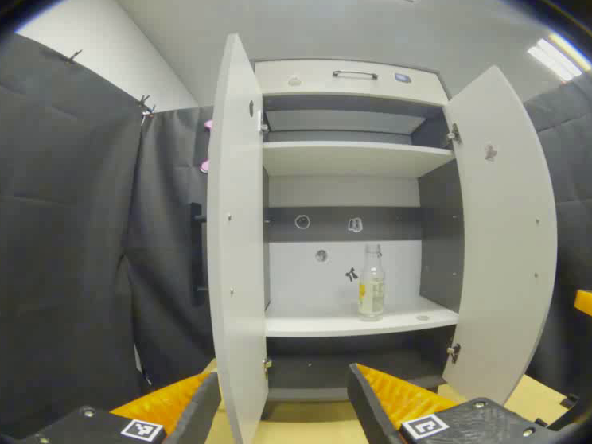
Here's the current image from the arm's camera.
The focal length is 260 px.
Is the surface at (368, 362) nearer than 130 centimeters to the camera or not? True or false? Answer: true
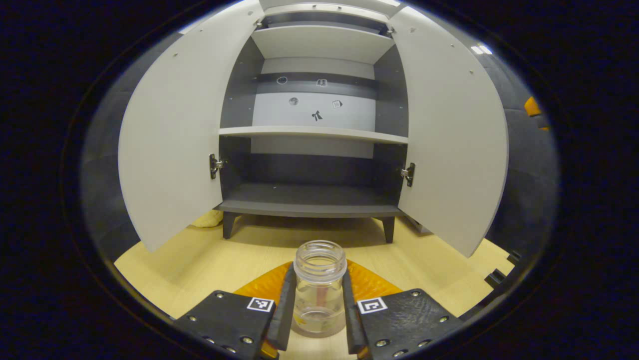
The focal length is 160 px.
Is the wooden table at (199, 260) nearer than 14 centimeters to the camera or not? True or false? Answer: false
